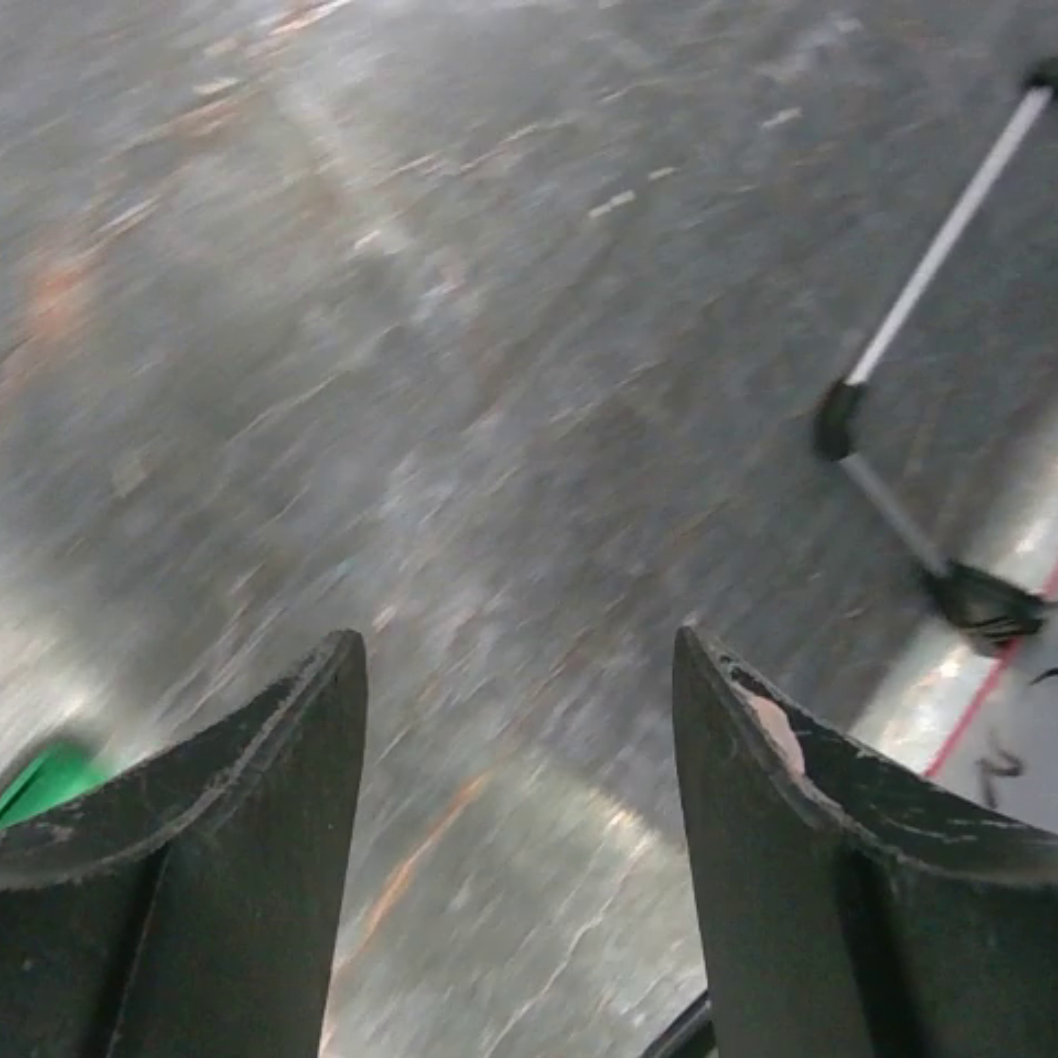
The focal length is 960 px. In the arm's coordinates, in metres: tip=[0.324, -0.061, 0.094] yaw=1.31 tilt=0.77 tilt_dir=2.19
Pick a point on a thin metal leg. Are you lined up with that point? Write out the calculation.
Thin metal leg: pixel (1037, 98)
Going straight down, the gripper lands at: (315, 510)
Error right in the image ≈ 0.258 m
Error up in the image ≈ 0.103 m
Image right, in the arm's axes = (cos(yaw), sin(yaw)) = (cos(1.31), sin(1.31)) = (0.258, 0.966)
Image up, in the arm's axes = (-sin(yaw), cos(yaw)) = (-0.966, 0.258)
Move = error right × image right + error up × image up = 0.258 × (0.258, 0.966) + 0.103 × (-0.966, 0.258) = (-0.033, 0.276) m
New position = tip + move = (0.324, -0.061) + (-0.033, 0.276) = (0.291, 0.215) m
Length of the move = √((-0.033)² + 0.276²) = 0.278 m
Lined up (within 0.02 m)? 0.278 ≥ 0.02, so no
